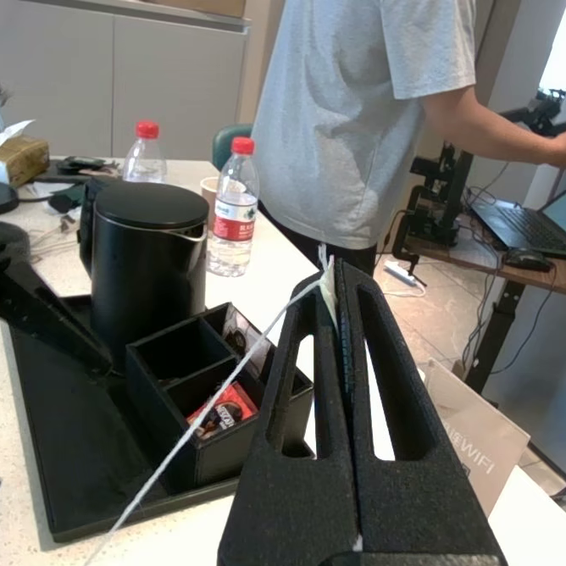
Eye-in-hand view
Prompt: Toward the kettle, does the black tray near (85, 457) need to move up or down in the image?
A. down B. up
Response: B. up

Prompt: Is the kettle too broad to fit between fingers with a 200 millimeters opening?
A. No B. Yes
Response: A. No

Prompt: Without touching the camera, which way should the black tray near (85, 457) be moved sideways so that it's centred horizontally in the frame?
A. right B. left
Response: A. right

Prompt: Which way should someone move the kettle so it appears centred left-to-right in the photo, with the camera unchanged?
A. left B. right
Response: B. right

